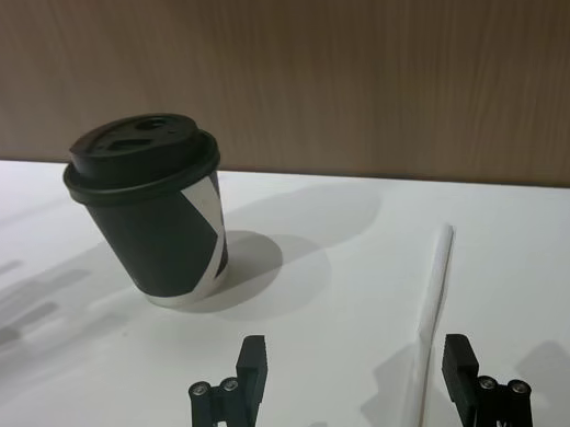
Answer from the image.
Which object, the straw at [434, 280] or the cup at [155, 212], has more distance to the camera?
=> straw
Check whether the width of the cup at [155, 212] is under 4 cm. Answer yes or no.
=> no
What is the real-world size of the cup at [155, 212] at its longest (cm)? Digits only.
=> 12.1
